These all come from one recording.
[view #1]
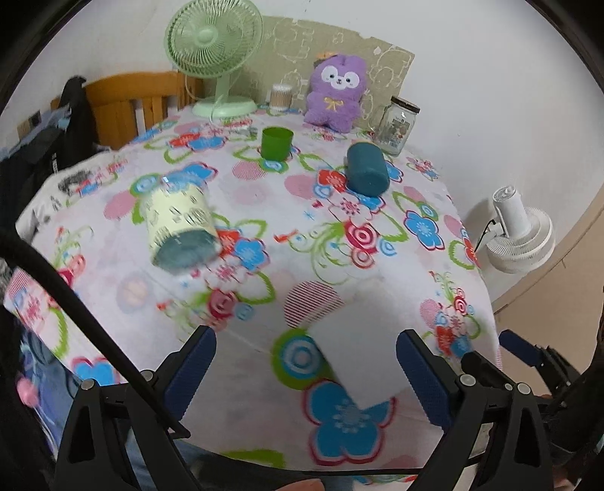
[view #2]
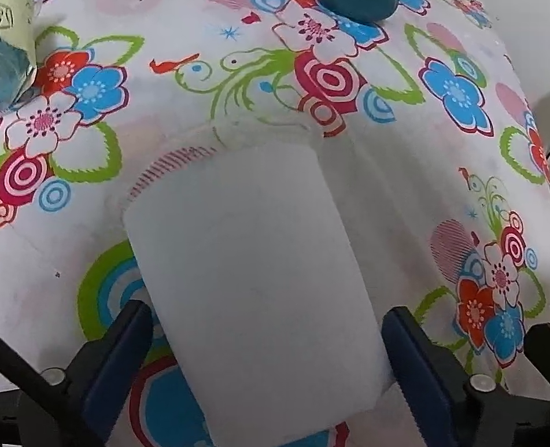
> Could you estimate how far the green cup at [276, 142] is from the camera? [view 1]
32.9 centimetres
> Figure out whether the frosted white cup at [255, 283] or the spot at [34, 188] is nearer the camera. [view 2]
the frosted white cup at [255, 283]
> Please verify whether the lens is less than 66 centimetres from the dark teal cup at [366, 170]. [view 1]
yes
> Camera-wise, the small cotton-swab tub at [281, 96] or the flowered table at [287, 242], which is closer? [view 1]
the flowered table
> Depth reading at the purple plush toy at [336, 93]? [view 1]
43.1 centimetres
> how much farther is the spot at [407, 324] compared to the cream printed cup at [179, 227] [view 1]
6.1 centimetres
